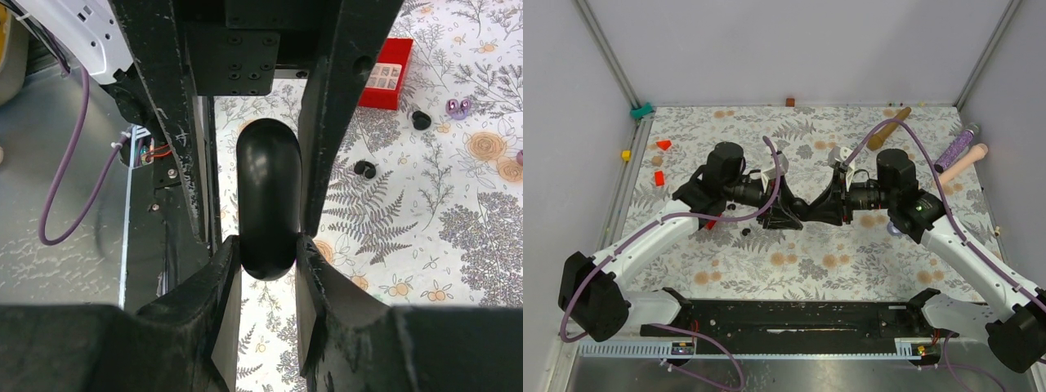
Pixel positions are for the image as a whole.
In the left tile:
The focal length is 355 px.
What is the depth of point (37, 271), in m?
0.51
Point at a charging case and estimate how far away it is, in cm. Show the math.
Pixel: (269, 196)
Edge pixels: (269, 119), (269, 280)
Span in the image = 280 - 119 = 161 px
True span ≈ 6.2 cm
Distance from the camera = focal length · true span / span in the image = 355 · 6.2 / 161 = 13.7 cm
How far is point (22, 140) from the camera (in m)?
0.66
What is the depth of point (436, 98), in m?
0.46
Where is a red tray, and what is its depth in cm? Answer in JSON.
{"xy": [386, 72], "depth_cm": 49.3}
